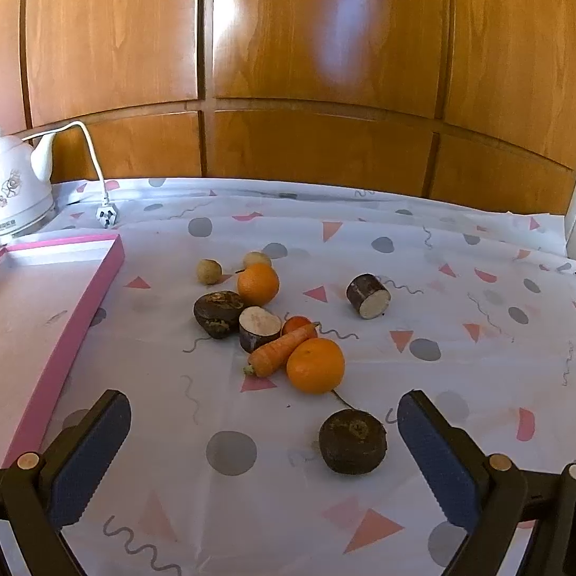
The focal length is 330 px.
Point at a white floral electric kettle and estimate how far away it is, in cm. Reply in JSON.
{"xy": [12, 194], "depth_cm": 37.8}
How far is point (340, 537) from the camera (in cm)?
13.6
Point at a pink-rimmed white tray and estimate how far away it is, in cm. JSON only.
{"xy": [21, 318], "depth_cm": 26.0}
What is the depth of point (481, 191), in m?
0.477
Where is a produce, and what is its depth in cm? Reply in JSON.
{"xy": [218, 311], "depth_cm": 25.9}
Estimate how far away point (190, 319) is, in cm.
27.8
